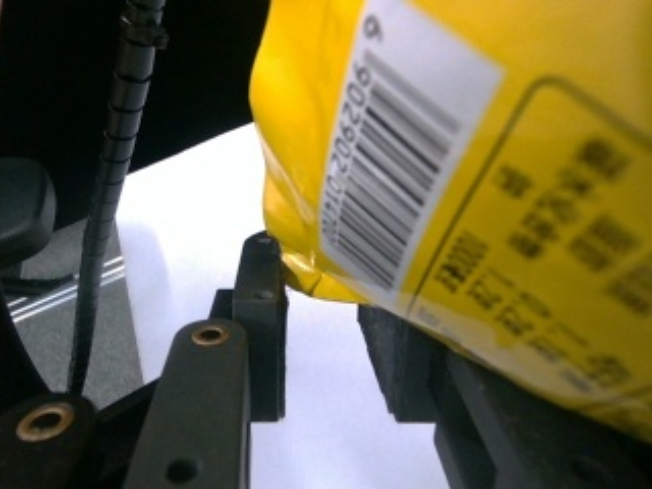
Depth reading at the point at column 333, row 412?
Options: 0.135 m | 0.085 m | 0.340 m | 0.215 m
0.215 m
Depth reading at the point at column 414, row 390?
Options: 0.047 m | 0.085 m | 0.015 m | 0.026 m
0.085 m
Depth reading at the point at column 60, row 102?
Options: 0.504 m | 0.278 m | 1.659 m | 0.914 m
0.914 m
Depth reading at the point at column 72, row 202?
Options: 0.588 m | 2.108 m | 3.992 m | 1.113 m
1.113 m
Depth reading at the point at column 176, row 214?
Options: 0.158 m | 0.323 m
0.323 m
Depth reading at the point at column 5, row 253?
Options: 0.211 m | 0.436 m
0.211 m
